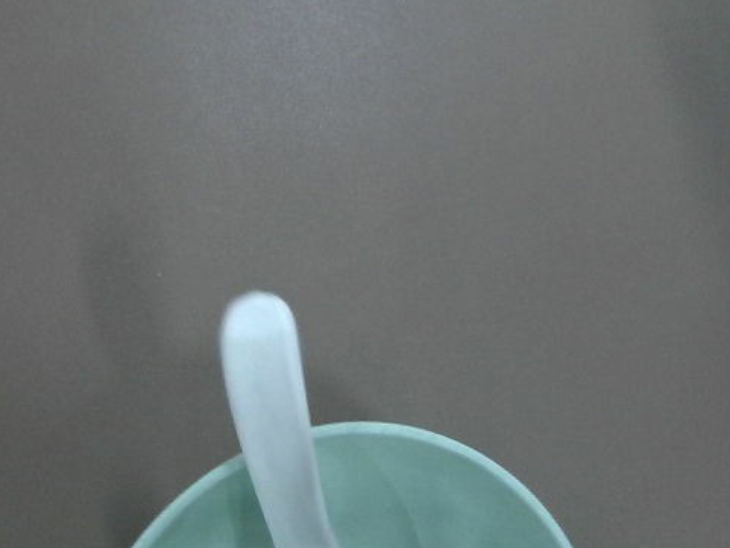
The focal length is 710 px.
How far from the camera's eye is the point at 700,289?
0.290m

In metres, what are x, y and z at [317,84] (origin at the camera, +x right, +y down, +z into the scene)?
(-0.017, -0.067, 0.252)

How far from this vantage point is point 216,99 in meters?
0.238

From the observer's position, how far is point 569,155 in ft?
0.924

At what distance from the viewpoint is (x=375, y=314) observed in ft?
0.793

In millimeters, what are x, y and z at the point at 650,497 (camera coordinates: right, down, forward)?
(104, 82, 263)

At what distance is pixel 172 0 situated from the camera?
24.0cm

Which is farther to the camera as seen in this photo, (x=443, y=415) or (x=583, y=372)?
(x=583, y=372)

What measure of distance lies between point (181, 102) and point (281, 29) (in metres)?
0.047

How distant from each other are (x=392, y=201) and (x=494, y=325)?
58mm

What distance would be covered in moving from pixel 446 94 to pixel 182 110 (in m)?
0.099

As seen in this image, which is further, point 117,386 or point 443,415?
point 443,415

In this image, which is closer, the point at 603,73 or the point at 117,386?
the point at 117,386

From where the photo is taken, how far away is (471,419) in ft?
0.806

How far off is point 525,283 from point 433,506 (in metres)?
0.093

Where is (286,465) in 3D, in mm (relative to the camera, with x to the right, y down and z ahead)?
(-23, 55, 202)

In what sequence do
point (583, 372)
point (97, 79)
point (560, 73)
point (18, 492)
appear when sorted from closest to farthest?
point (18, 492), point (97, 79), point (583, 372), point (560, 73)

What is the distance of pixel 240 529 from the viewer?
7.81 inches

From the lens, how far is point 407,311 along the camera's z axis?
0.246m

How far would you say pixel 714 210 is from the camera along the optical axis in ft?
0.985

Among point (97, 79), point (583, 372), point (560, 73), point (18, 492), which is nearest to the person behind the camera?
point (18, 492)

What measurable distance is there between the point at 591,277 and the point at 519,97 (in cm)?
7.4
